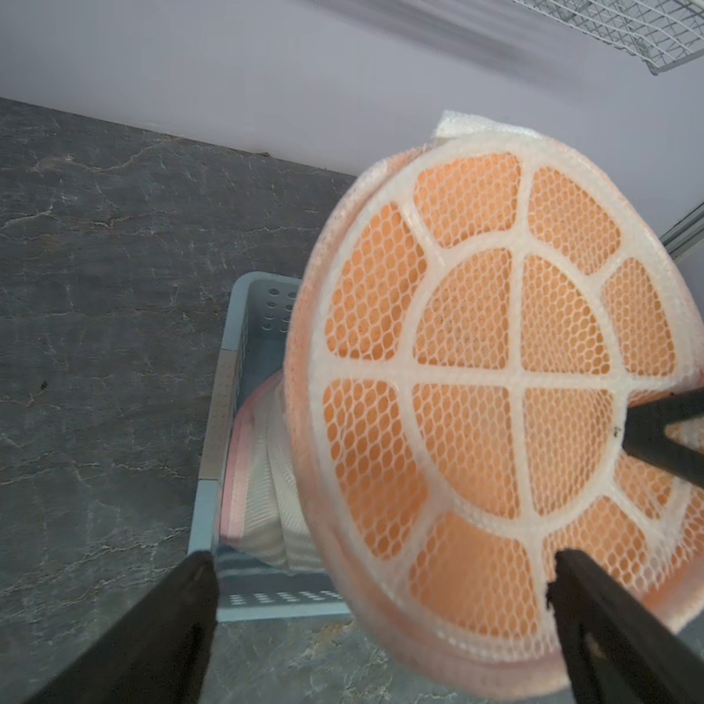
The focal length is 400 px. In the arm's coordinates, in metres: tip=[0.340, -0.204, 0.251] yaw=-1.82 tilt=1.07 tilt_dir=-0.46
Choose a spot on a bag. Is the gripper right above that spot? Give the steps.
Bag: at (478, 396)
Going straight down, the gripper lands at: (367, 574)
Offset right in the image ~ 0.034 m
Offset up in the image ~ 0.050 m
Image right, in the arm's axes = (cos(yaw), sin(yaw)) = (cos(-1.82), sin(-1.82)) = (-0.247, -0.969)
Image up, in the arm's axes = (-sin(yaw), cos(yaw)) = (0.969, -0.247)
Move = offset right * image right + offset up * image up = 0.034 * (-0.247, -0.969) + 0.050 * (0.969, -0.247) = (0.040, -0.045) m
Goal = tip + move = (0.340, -0.204) + (0.040, -0.045) = (0.380, -0.249) m
Distance to move = sqrt(0.040**2 + (-0.045)**2) = 0.060 m
Lined up (within 0.02 m)? 0.060 >= 0.02, so no
